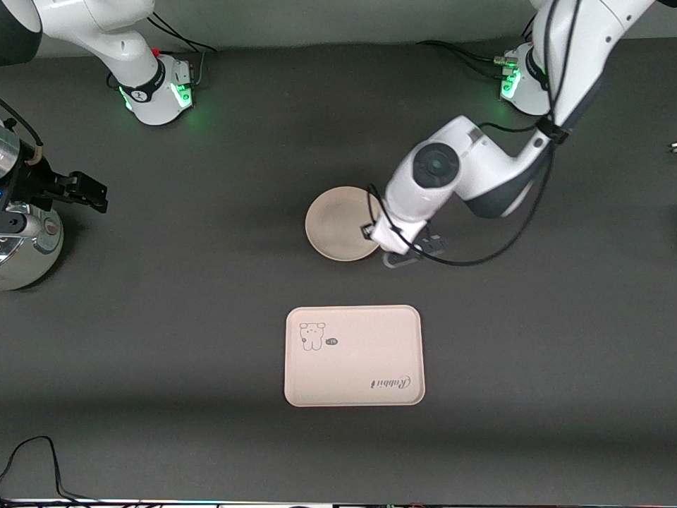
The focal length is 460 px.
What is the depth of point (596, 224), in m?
1.109
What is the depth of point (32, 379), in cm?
104.2
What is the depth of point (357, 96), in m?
1.264
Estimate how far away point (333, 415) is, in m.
0.987
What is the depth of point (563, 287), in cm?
105.9
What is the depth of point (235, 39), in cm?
134.7
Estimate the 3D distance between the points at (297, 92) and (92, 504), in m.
1.095
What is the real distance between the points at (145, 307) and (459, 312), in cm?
73.3
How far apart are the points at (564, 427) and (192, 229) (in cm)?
95.6
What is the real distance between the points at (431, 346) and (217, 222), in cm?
60.0
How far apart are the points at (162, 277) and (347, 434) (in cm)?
56.6
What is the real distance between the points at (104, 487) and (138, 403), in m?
0.172
